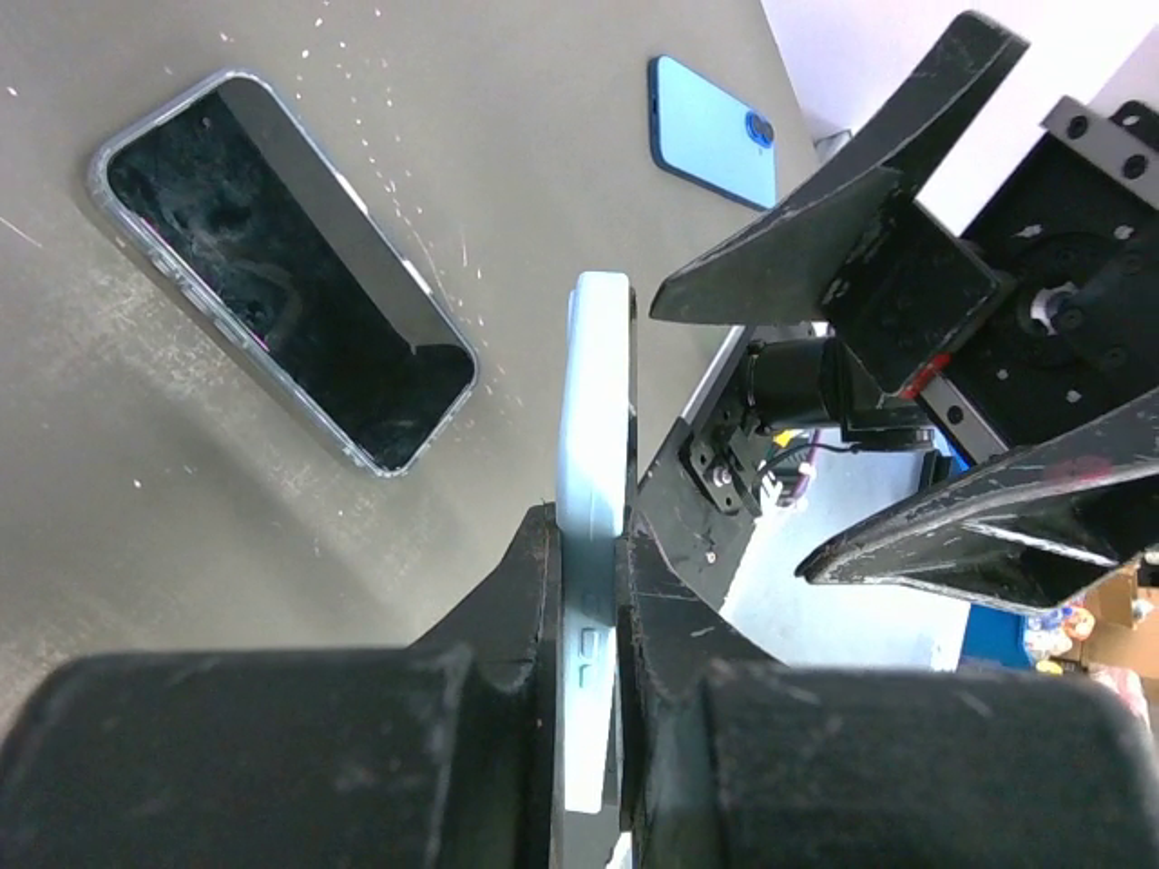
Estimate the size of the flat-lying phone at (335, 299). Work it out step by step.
Physical span ≈ 15.1 cm
Edges: (149, 116), (452, 414)
Span in pixels = √((452 - 149)² + (414 - 116)²) = 425 px
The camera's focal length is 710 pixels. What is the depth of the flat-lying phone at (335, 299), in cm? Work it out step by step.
Depth = focal length × physical span / span in pixels = 710 × 15.1 / 425 = 25.2 cm
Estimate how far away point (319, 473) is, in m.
0.275
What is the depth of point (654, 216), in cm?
43.9
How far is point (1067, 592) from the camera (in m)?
0.185
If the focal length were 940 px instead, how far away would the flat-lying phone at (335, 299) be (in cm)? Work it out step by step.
Depth = focal length × physical span / span in pixels = 940 × 15.1 / 425 = 33.4 cm
